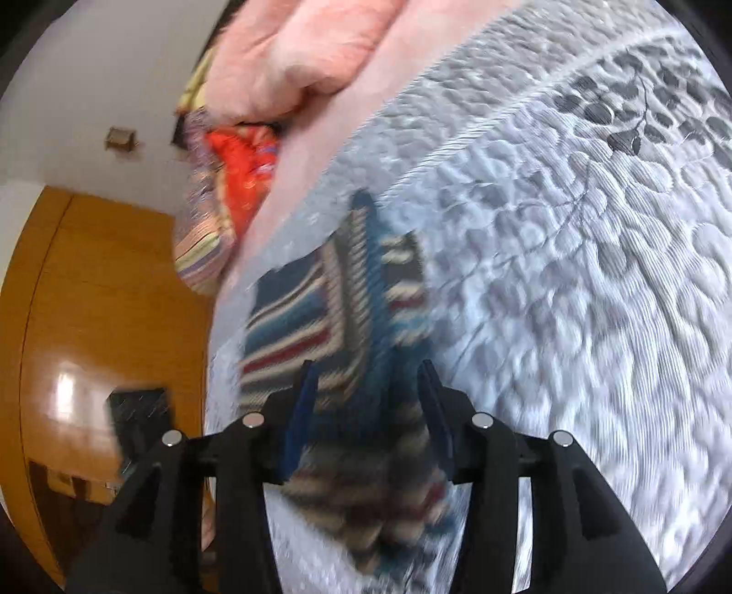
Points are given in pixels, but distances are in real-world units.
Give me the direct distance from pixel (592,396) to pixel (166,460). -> ~17.5 centimeters.
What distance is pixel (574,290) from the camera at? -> ~12.0 centimeters.
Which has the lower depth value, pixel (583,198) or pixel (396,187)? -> Pixel (583,198).
